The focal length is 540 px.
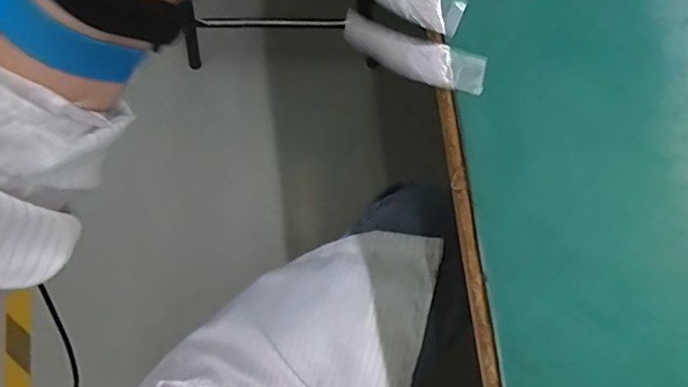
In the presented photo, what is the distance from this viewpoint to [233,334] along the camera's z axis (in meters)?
0.435

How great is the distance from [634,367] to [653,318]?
4.1 centimetres

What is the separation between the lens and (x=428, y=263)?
454 millimetres

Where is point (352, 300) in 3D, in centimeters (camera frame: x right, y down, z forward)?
(0.7, 8.6, 42.8)

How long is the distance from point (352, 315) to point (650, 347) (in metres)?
0.233

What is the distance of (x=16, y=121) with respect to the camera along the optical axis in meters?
0.224

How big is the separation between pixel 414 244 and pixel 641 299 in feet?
0.608

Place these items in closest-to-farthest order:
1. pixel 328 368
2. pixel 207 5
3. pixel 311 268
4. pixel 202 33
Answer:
pixel 328 368 → pixel 311 268 → pixel 202 33 → pixel 207 5

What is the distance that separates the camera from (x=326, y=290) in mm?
438

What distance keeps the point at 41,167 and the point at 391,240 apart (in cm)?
28.6

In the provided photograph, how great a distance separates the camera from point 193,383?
407mm

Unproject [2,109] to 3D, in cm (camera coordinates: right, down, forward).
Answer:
(-13.9, -3.4, 22.0)

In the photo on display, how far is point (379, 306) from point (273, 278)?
0.101 meters

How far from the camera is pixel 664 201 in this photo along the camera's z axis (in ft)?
1.388

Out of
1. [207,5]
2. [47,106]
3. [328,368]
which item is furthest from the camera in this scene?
[207,5]

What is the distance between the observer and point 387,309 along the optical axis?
41.8cm

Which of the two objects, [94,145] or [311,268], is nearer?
[94,145]

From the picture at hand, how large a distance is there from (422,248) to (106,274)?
476mm

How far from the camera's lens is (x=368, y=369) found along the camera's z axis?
40.9cm

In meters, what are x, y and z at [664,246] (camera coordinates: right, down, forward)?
(0.256, 0.042, 0.423)

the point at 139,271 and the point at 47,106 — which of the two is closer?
the point at 47,106

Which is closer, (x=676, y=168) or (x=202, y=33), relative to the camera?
(x=676, y=168)

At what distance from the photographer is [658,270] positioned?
424 millimetres
